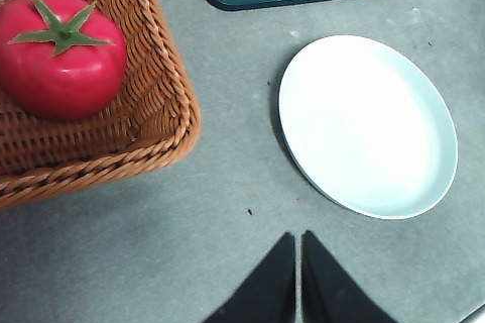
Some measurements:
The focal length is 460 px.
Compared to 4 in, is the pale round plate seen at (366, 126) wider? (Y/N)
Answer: Y
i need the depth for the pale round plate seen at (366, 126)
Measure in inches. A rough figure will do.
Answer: The pale round plate seen at (366, 126) is at a depth of 17 in.
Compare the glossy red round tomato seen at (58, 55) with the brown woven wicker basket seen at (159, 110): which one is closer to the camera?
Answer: Looking at the glossy red round tomato seen at (58, 55) and the brown woven wicker basket seen at (159, 110), what sits nearer the lens is the glossy red round tomato.
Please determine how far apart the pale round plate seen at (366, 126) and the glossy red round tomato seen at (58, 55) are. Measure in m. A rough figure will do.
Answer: The actual distance between the pale round plate seen at (366, 126) and the glossy red round tomato seen at (58, 55) is close to 0.27 m.
